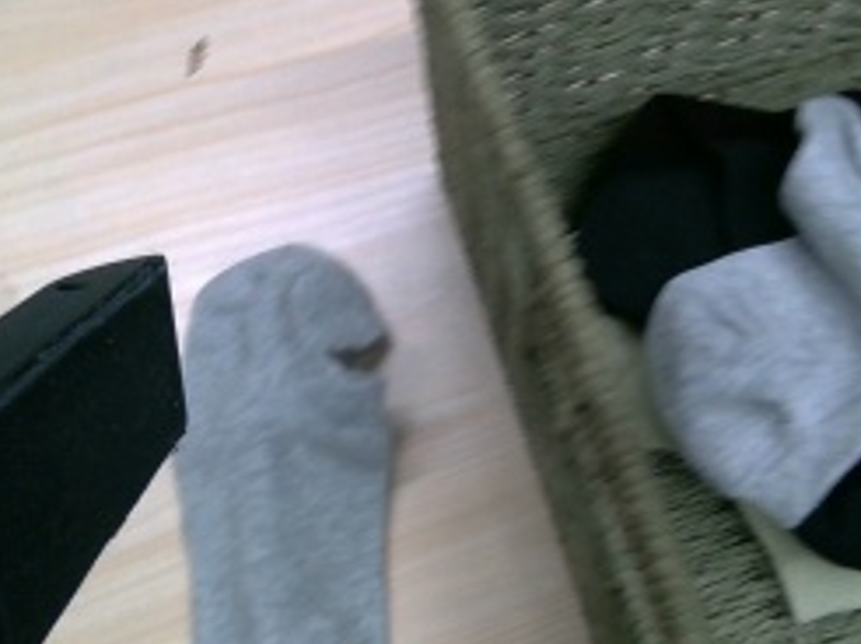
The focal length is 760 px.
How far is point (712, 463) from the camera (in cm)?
19.6
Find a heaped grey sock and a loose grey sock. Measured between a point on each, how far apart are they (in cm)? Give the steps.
Heaped grey sock: at (789, 355), depth ≈ 20.2 cm
Loose grey sock: at (288, 477), depth ≈ 21.9 cm
Offset in the image plane ≈ 14.3 cm
Depth offset = 21.9 − 20.2 = 1.7 cm
Total distance = √(offset in the image plane² + depth offset²) = √(14.3² + 1.7²) = 14.4 cm
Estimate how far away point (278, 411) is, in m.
0.221
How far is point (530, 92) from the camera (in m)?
0.240
